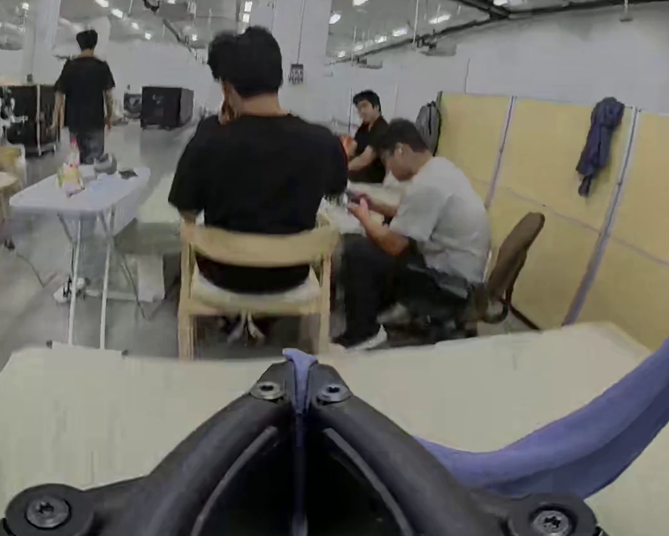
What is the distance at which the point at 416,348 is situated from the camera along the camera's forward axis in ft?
3.235

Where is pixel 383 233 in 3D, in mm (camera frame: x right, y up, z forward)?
(195, 134, 1415)

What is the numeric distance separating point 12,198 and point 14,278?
103.5 cm

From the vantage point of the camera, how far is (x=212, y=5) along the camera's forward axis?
235.69 inches

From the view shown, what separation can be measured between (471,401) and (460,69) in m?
3.057

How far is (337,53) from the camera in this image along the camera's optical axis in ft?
23.293

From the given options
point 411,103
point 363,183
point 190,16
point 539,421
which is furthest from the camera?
point 190,16

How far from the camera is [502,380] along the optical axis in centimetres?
88.4

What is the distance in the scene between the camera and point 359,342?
1639 millimetres

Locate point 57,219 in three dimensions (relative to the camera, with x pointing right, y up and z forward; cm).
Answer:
(-238.1, 33.2, 249.5)

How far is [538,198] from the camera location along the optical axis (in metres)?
1.972

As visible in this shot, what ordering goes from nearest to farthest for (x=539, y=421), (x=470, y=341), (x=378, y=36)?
(x=539, y=421)
(x=470, y=341)
(x=378, y=36)

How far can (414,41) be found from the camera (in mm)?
7389

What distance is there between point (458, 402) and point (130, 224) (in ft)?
4.948

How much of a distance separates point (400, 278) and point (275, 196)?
0.666m

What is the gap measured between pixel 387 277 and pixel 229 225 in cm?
70.0

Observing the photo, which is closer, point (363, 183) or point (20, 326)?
point (20, 326)

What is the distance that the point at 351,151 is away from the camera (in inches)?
115.80

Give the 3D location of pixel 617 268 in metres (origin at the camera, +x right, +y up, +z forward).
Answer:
(1.398, -0.065, 1.456)

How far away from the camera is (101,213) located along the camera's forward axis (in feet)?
3.400

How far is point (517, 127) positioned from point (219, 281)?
2099 mm

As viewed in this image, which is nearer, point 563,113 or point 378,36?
point 563,113

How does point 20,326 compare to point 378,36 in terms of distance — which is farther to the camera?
point 378,36
